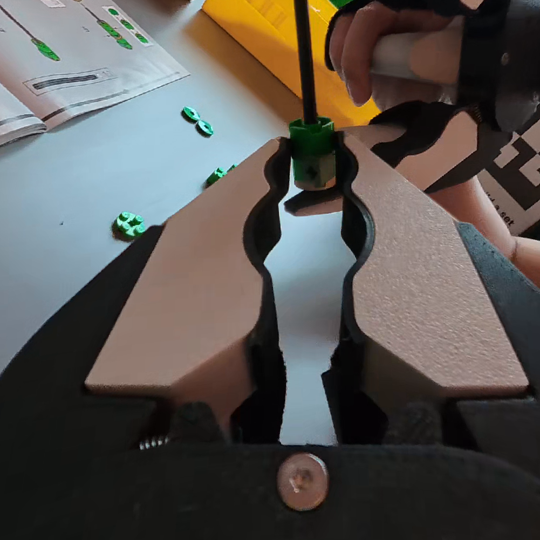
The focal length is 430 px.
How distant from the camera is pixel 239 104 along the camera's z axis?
0.438m

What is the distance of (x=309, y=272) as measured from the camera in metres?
0.350

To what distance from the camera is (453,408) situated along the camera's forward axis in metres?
0.065

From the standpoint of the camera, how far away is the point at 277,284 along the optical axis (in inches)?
12.36

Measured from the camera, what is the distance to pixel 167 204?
28.2 centimetres

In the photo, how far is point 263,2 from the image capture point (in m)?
0.497

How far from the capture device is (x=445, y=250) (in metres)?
0.085

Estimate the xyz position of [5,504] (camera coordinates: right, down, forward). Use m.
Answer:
(-0.031, 0.026, 0.063)

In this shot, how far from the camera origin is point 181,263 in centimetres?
8.9

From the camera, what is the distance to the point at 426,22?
187mm
